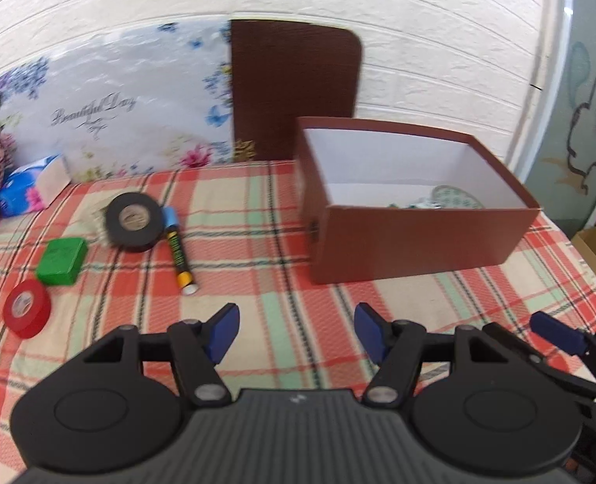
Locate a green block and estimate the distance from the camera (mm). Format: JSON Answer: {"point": [62, 260], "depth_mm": 254}
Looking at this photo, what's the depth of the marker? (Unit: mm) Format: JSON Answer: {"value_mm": 291}
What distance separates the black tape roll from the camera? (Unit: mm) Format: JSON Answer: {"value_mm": 300}
